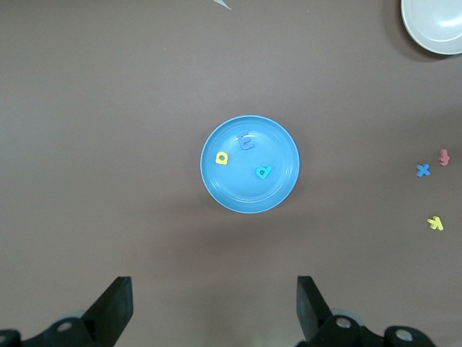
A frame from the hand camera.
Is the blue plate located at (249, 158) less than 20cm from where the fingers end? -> no
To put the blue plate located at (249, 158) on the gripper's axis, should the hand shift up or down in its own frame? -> up
